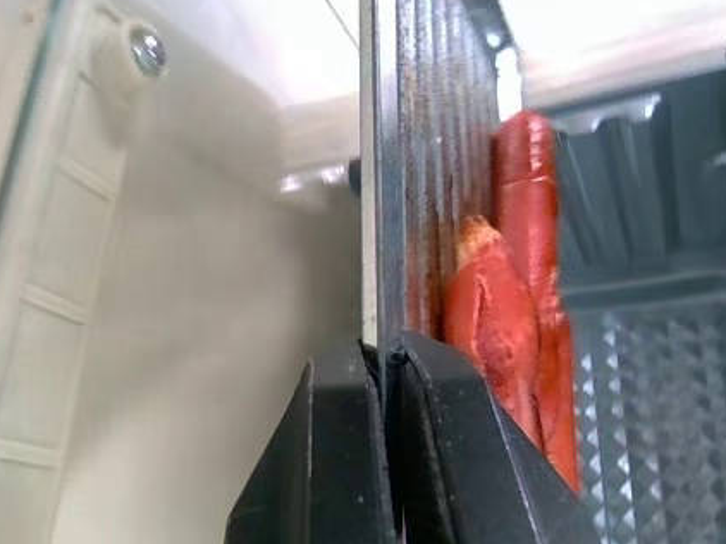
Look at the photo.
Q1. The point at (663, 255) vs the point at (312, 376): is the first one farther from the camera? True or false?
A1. True

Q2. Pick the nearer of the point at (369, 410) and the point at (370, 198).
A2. The point at (369, 410)

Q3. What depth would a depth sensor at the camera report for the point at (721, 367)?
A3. 11.6 inches

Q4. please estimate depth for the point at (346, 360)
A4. 3.3 inches

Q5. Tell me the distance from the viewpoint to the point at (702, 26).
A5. 8.9 inches

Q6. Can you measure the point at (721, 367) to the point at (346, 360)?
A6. 10.4 inches

